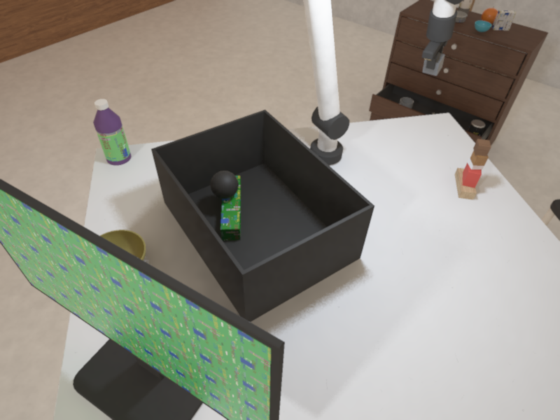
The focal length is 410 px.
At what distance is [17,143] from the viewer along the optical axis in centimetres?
249.1

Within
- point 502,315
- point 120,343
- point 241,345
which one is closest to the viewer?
point 241,345

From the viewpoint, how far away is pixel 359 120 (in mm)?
2747

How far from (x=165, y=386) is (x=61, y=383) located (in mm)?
185

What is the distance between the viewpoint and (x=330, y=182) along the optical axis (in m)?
0.90

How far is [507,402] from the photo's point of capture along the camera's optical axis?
0.72 m

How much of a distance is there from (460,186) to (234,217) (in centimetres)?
59.2

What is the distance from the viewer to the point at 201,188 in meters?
1.07

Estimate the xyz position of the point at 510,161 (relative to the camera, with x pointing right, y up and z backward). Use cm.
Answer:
(138.8, 29.3, -249.1)

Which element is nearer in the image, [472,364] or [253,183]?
[472,364]

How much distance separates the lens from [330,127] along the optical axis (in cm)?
105.8

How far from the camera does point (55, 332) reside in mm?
1659

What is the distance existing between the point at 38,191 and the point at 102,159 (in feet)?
4.37

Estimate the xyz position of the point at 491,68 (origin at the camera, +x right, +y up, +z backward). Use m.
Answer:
(1.093, 0.732, -2.137)

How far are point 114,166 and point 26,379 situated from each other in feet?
3.20

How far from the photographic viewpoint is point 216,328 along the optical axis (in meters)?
0.40

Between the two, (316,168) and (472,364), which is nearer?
(472,364)

